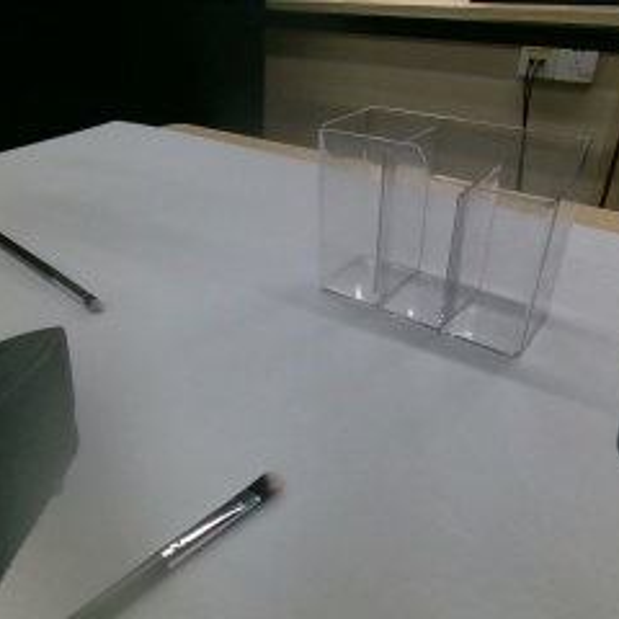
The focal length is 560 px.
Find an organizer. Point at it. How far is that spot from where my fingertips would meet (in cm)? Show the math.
Where the fingertips would meet: at (339, 341), depth ≈ 11.2 cm
Organizer: at (447, 215), depth ≈ 27.4 cm
Ahead = object depth − fingertip depth = 27.4 − 11.2 = 16.2 cm
Right of the fingertips ≈ 6.5 cm
Down from the fingertips ≈ -5.2 cm
Straight-line distance = √(ahead² + right² + down²) = √(16.2² + 6.5² + (-5.2)²) = 18.2 cm
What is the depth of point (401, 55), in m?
1.539
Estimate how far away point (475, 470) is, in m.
0.226
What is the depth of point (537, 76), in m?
1.364
